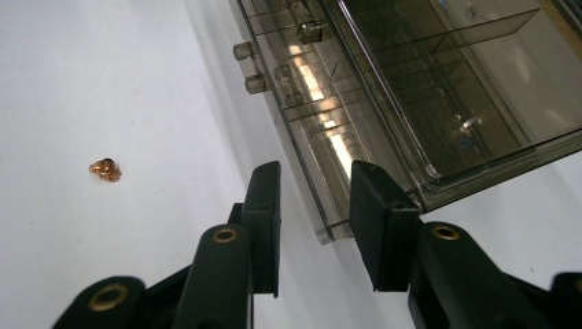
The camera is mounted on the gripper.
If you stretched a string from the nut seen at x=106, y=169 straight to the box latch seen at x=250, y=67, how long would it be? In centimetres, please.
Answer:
12.1 centimeters
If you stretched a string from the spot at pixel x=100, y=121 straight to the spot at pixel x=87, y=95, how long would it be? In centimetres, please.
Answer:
2.6 centimeters
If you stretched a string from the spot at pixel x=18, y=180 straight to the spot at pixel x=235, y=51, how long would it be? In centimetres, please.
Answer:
17.3 centimeters
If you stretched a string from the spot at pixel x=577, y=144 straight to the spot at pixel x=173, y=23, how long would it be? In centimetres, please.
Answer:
28.0 centimeters
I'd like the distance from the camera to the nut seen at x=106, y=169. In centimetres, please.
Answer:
20.3 centimeters
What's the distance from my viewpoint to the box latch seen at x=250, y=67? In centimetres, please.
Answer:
18.3 centimeters
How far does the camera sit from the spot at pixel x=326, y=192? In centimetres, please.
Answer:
21.6 centimeters
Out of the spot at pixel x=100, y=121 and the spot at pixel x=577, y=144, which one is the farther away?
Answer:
the spot at pixel x=100, y=121
